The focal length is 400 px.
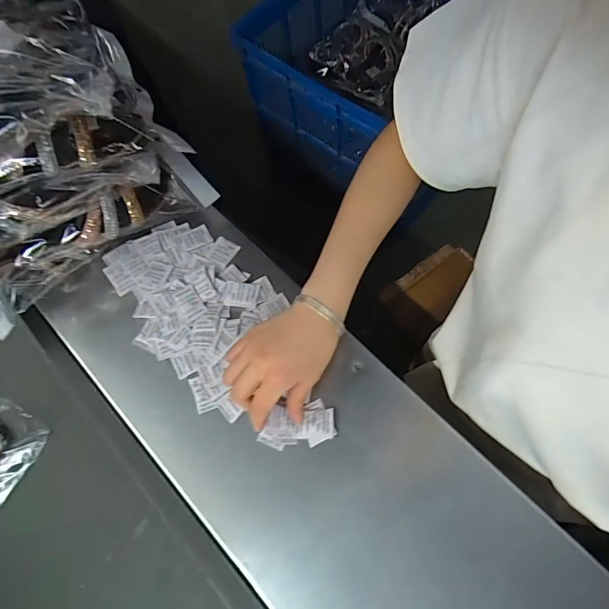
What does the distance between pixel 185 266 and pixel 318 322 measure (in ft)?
0.69

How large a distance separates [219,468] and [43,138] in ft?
1.15

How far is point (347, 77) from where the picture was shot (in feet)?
3.93

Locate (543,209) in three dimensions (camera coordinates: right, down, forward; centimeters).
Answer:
(13.9, -5.5, 22.6)

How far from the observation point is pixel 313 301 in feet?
1.24

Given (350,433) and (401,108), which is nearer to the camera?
(401,108)

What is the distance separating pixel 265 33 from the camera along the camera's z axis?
1080 mm

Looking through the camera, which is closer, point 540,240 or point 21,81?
point 540,240

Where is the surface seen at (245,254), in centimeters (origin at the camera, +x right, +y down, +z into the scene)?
(-7.1, -6.0, 49.9)

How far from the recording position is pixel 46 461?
1.450 feet

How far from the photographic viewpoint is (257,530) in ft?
1.21

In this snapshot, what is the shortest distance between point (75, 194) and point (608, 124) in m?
0.45

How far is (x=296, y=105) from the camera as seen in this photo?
103.9 centimetres

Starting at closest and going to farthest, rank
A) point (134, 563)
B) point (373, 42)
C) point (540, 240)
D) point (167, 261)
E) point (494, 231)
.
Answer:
point (540, 240)
point (494, 231)
point (134, 563)
point (167, 261)
point (373, 42)

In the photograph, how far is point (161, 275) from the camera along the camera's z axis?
0.49 m

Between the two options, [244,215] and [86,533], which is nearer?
[86,533]

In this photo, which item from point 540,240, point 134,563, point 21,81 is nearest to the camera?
point 540,240

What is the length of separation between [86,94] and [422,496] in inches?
18.91

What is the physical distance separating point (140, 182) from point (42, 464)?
325 millimetres

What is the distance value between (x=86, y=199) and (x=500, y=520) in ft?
1.72

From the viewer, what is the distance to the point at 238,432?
40.7cm

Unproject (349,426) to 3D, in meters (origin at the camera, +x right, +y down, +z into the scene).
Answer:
(0.048, 0.128, 0.407)

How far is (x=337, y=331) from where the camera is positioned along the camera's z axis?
382 millimetres
